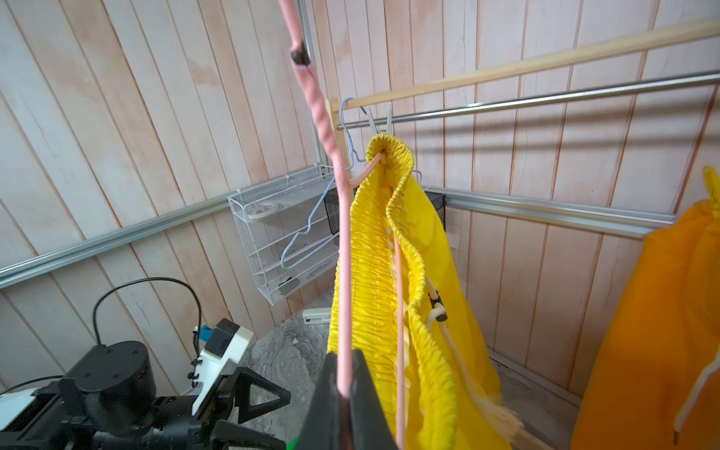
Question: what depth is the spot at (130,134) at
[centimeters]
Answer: 57.0 centimeters

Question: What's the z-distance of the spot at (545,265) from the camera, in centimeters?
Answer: 50.3 centimeters

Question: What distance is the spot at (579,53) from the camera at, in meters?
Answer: 0.217 meters

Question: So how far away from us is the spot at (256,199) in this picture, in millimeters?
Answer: 700 millimeters

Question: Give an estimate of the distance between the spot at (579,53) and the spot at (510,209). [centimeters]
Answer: 32.4 centimeters

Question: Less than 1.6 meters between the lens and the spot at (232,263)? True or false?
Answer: True

